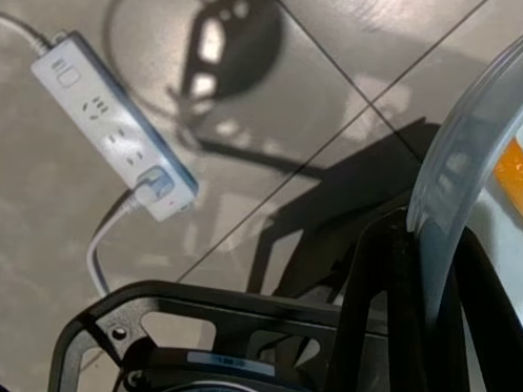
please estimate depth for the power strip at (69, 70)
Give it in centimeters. 70.3 centimeters
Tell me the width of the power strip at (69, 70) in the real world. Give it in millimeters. 62 millimeters
